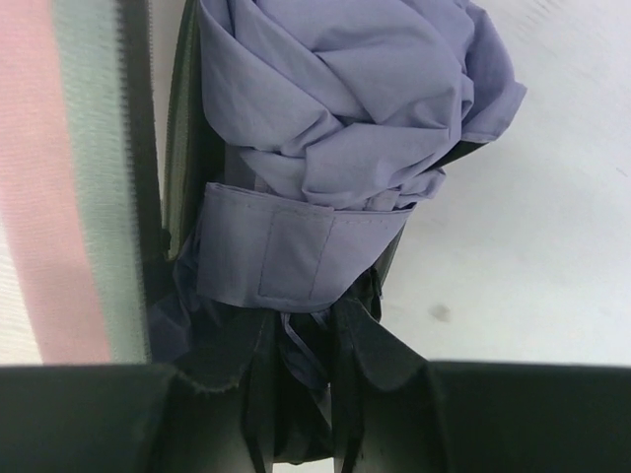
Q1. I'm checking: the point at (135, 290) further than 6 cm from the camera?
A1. yes

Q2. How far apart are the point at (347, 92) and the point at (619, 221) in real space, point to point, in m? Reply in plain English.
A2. Taking depth into account, the point at (347, 92) and the point at (619, 221) are 0.175 m apart.

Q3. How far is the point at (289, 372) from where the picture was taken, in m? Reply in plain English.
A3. Looking through the camera, the point at (289, 372) is about 0.121 m away.

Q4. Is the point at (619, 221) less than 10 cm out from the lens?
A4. no

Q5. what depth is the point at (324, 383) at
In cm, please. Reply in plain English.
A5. Looking through the camera, the point at (324, 383) is about 12.2 cm away.

